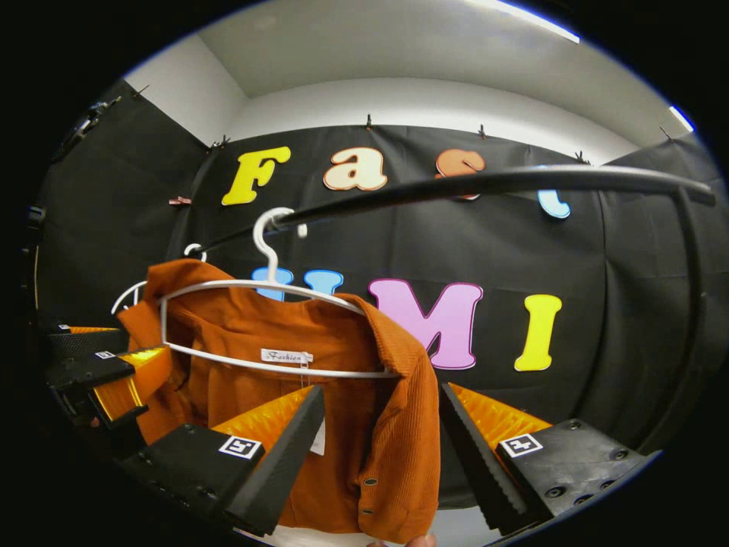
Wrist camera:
As far as I can tell, the jacket at (394, 426) is 199 millimeters from the camera.
The nearer to the camera, of pixel (226, 282) and pixel (213, 150), is pixel (226, 282).
The camera sees pixel (332, 407) at a depth of 242 millimeters.
The distance of the jacket at (394, 426) from pixel (373, 270) is about 580 millimeters.
As far as I can tell, pixel (262, 119) is 1393 millimeters from the camera.
Pixel (509, 253) sits 707 millimeters from the camera.
